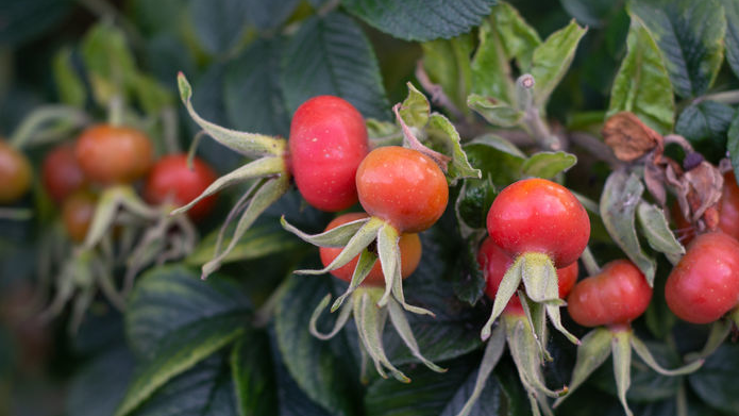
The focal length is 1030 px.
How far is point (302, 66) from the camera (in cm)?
21.4
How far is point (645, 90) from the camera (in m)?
0.194
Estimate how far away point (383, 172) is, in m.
0.167
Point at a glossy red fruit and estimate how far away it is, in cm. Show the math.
Pixel: (326, 152)
Endpoints: (326, 95), (326, 209)
Span in pixels = 209 − 95 = 114 px
Physical span ≈ 2.0 cm
Depth = focal length × physical span ÷ span in pixels = 1030 × 2.0 ÷ 114 = 18.1 cm
